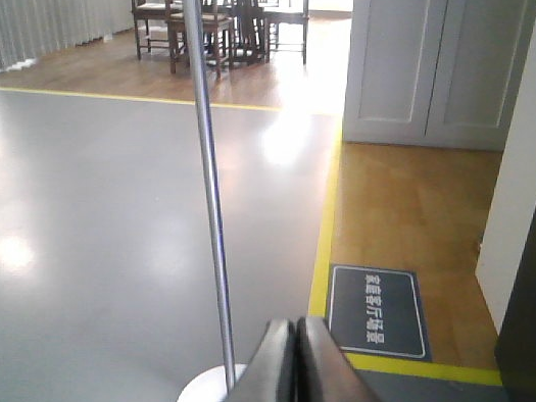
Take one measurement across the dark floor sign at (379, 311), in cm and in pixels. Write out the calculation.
Actual size ≈ 30.0 cm
Endpoints: (328, 307), (422, 316)
Apparent size = √((422 - 328)² + (316 - 307)²) = 94 px
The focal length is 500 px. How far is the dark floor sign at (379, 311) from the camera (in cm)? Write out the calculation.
Distance from the camera = focal length · actual size / apparent size = 500 · 30.0 / 94 = 159.6 cm
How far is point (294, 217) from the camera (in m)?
2.20
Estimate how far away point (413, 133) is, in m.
3.04
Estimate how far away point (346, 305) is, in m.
1.65
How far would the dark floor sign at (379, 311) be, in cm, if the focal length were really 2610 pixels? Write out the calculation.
Distance from the camera = focal length · actual size / apparent size = 2610 · 30.0 / 94 = 833.0 cm
